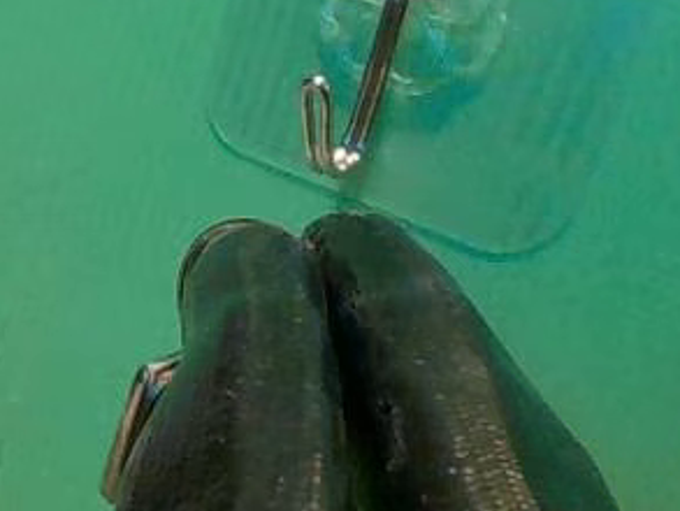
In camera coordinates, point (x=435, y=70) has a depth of 0.125 meters.
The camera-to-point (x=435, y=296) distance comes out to 0.084 meters.
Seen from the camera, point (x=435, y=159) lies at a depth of 0.127 meters.
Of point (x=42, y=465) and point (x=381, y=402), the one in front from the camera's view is point (x=381, y=402).
